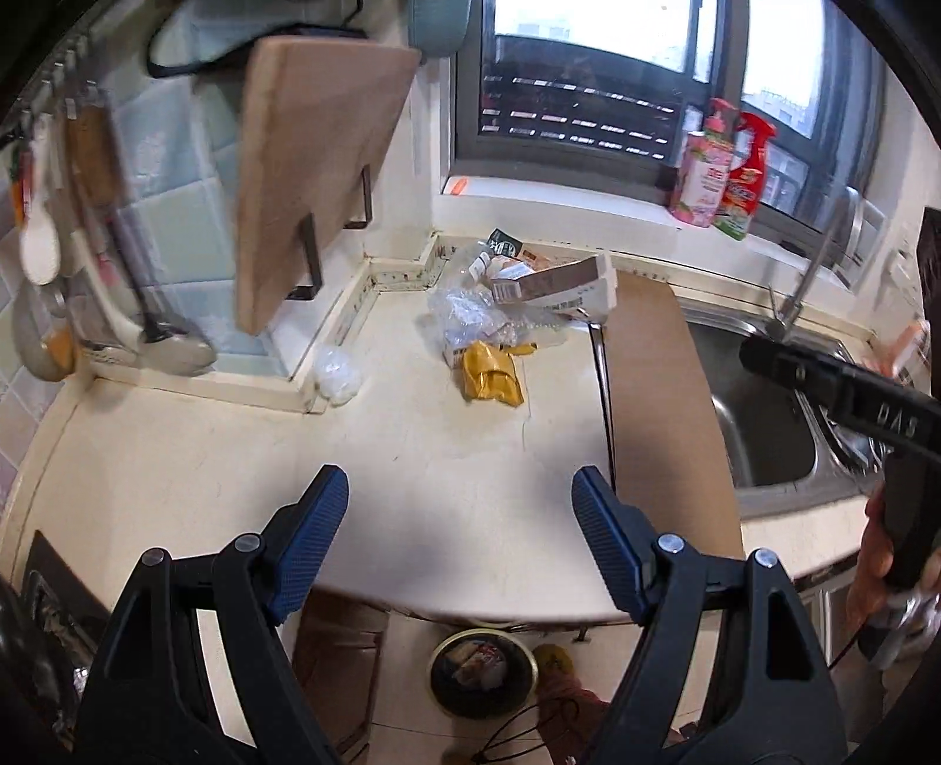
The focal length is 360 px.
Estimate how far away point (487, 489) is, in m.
0.354
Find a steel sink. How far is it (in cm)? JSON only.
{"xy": [764, 423], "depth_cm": 57.8}
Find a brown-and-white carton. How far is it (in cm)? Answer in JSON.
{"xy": [559, 285], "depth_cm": 45.0}
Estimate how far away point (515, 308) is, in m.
0.462
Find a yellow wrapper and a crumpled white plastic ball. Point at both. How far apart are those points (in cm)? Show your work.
Yellow wrapper: pixel (491, 376), depth ≈ 41.0 cm
Crumpled white plastic ball: pixel (336, 373), depth ≈ 41.0 cm
Offset in the image plane ≈ 18.4 cm
Depth offset = 41.0 − 41.0 = 0.0 cm
Straight-line distance = √(offset in the image plane² + depth offset²) = √(18.4² + 0.0²) = 18.4 cm
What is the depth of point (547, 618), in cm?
27.1
